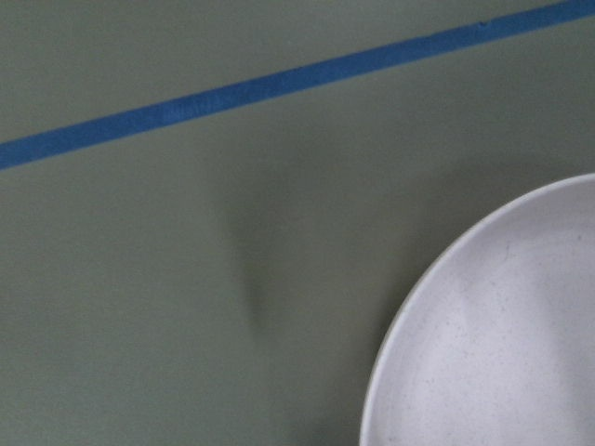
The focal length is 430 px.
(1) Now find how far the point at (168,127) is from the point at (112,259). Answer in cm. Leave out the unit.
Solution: 6.0
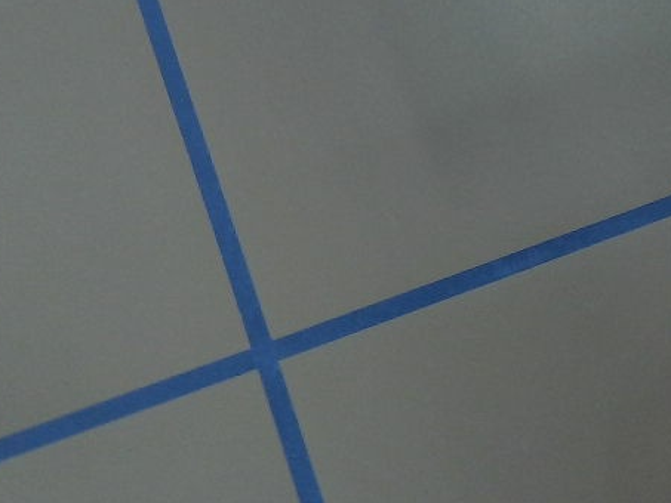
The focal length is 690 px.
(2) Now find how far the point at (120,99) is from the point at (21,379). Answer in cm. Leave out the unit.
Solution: 13.8
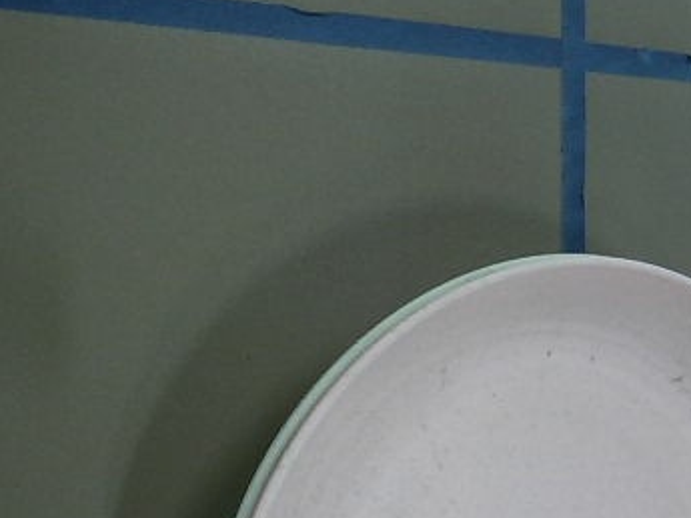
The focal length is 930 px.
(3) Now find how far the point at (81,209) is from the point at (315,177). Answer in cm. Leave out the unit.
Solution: 6.8
